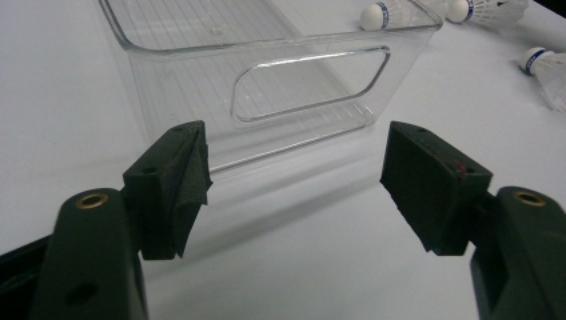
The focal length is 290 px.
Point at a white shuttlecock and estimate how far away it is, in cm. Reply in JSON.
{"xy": [495, 14], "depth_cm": 37.6}
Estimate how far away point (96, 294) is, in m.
0.050
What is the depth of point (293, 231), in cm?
15.2
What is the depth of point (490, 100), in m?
0.277
